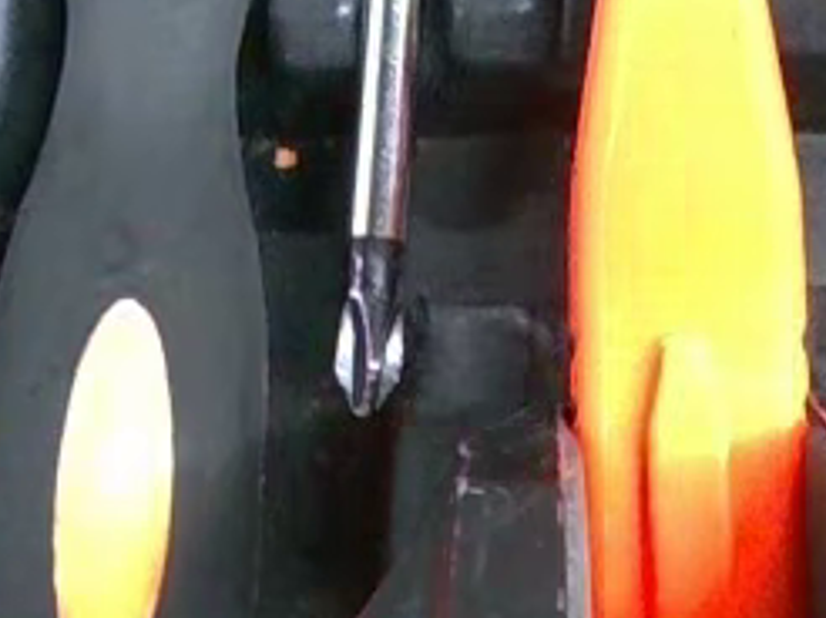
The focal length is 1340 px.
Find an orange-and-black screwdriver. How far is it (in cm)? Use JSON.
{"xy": [112, 478], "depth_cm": 10.0}
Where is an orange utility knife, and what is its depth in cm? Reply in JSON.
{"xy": [686, 172], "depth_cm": 9.4}
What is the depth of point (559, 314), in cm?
11.2
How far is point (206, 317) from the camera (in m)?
0.10
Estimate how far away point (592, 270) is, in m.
0.09
